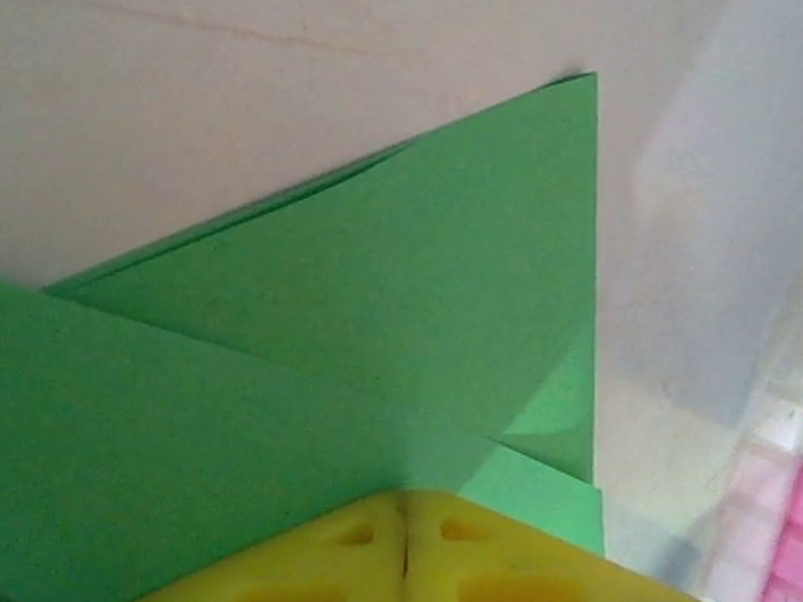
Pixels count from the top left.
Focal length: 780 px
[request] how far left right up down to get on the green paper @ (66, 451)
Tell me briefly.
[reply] Just 2.6 cm to the left and 3.3 cm up.
